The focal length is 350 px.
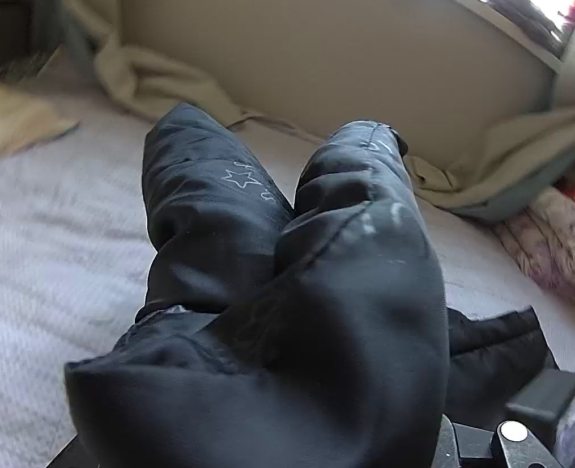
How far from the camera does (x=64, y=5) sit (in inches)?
20.88

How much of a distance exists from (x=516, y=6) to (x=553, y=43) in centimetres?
15.2

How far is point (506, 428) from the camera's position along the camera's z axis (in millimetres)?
62

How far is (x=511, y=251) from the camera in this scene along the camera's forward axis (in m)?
0.724

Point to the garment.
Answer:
(286,380)

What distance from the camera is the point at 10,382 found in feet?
0.601

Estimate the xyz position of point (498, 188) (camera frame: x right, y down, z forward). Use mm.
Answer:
(503, -117, 720)

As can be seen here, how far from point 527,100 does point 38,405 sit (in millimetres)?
1186

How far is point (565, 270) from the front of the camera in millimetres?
562

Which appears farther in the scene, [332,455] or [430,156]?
[430,156]

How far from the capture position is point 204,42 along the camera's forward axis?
76.8 cm

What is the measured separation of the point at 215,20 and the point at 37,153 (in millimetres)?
543

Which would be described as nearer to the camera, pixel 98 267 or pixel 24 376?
pixel 24 376

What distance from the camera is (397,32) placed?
743mm

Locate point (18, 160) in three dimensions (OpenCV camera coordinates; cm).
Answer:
(-41.1, -11.9, 40.8)

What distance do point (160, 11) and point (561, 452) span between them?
1021 mm

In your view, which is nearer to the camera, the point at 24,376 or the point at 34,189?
the point at 24,376

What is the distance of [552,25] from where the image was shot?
2.085ft
